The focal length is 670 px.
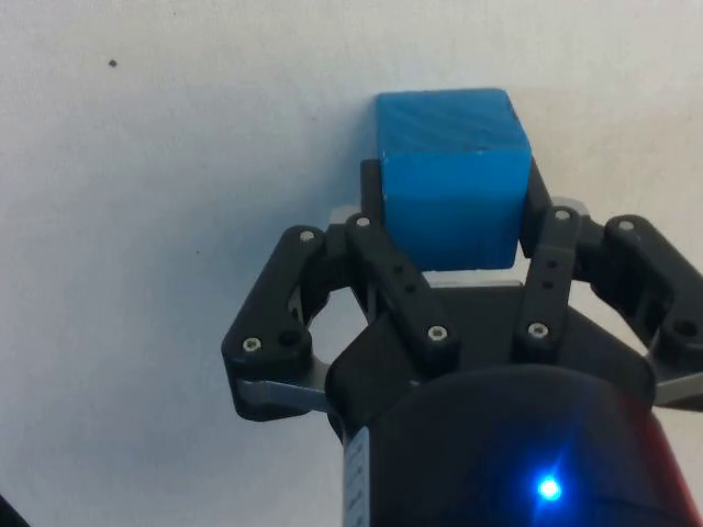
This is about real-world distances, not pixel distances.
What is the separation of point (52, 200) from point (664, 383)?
0.24 metres

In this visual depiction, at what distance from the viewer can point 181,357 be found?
1.107 ft

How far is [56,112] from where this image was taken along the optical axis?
0.25 metres

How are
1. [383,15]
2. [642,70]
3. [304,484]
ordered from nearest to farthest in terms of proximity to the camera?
1. [383,15]
2. [642,70]
3. [304,484]

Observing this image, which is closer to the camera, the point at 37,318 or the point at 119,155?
the point at 119,155

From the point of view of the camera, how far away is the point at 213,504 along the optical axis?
41.7cm

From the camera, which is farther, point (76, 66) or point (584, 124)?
point (584, 124)

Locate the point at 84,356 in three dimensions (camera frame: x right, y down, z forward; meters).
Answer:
(-0.133, 0.040, 0.332)

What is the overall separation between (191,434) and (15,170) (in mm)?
174

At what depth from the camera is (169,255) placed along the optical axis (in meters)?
0.30

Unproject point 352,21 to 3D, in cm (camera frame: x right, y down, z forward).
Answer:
(-0.1, -9.0, 23.9)

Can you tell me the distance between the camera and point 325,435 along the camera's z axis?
0.38 metres

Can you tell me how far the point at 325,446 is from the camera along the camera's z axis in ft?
1.28

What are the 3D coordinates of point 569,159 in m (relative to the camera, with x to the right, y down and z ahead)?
(0.090, -0.048, 0.281)

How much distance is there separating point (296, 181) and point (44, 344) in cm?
15.2

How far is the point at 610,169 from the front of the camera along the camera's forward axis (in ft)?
0.94

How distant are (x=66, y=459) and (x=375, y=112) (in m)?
0.27

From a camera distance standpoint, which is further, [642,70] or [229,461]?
[229,461]

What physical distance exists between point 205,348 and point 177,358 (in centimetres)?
1.6

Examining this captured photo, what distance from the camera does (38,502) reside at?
0.40m

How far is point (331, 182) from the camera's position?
28.0 centimetres

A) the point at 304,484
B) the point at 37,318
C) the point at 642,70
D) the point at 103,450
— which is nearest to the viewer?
the point at 642,70
